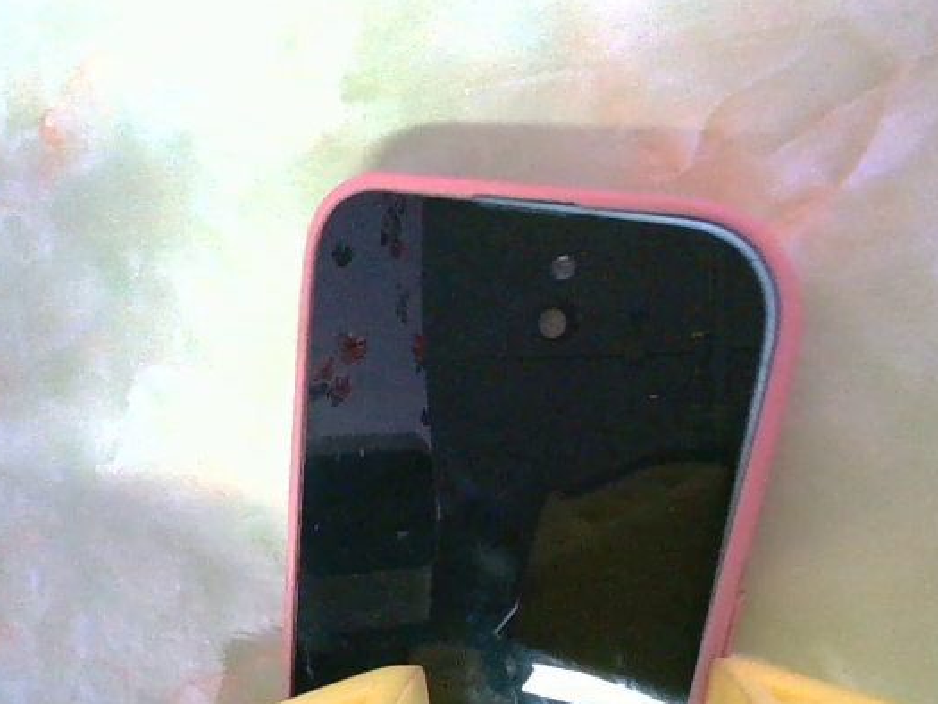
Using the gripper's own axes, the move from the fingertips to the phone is 0.007 metres left, 0.025 metres up and 0.016 metres forward.
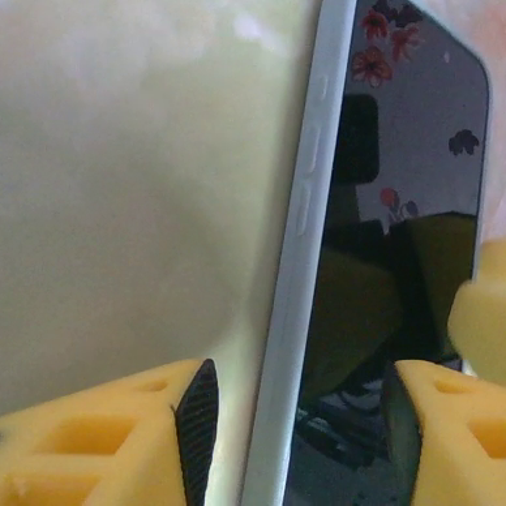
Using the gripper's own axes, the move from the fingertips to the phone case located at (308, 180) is 0.001 metres right, 0.020 metres up and 0.032 metres forward.
